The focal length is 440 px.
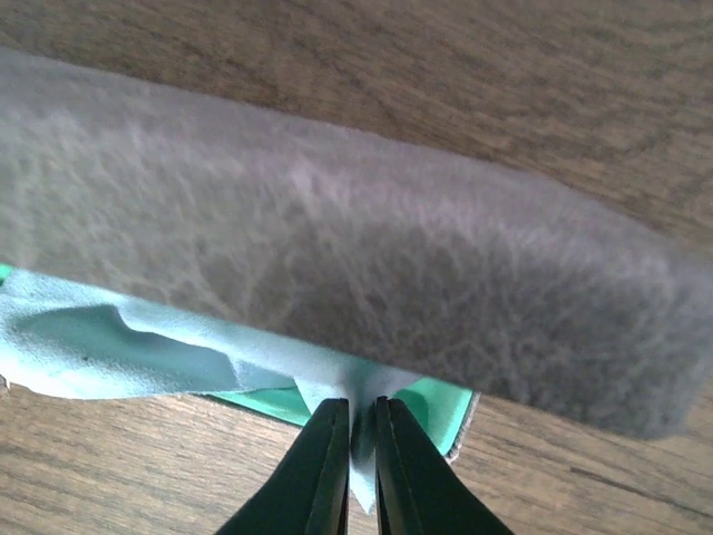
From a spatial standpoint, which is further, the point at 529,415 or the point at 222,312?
the point at 529,415

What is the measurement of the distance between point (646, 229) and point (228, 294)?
116 millimetres

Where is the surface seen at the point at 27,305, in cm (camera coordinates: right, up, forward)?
(-9.2, -1.1, 12.1)

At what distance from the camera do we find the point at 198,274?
43 mm

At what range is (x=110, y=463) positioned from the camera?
15.2cm

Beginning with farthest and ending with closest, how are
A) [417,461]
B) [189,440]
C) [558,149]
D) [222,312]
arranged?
[189,440], [558,149], [417,461], [222,312]

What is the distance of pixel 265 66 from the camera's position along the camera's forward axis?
116mm

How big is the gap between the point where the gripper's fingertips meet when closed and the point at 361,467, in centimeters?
1.2

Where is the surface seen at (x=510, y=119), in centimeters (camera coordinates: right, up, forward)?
(4.1, 3.8, 11.2)

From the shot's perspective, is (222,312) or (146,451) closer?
(222,312)

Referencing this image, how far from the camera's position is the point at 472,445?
13.5 cm

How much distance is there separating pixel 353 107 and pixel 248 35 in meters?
0.034

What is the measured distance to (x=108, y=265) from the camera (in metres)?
0.043

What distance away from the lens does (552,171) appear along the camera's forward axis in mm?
114

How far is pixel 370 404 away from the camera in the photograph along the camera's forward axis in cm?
9.6

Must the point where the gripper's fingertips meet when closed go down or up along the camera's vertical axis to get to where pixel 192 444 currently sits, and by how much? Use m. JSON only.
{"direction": "down", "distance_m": 0.026}

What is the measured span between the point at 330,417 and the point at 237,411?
0.071m

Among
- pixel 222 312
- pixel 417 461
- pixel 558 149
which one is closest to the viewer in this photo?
pixel 222 312

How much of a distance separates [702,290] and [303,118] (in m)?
0.100

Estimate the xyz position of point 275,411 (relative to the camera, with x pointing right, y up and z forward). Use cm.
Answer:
(-2.2, -4.0, 12.1)

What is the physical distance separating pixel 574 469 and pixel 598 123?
10.3 centimetres

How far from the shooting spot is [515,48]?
0.108 meters

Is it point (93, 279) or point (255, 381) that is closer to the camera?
point (93, 279)

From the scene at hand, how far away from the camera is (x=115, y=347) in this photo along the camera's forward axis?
121mm

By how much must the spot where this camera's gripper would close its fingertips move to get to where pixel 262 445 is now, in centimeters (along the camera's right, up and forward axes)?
(-3.2, -2.5, 4.9)

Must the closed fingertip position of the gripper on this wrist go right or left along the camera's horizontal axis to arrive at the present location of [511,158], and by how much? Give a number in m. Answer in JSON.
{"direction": "right", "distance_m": 0.040}

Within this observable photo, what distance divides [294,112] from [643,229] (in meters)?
0.099
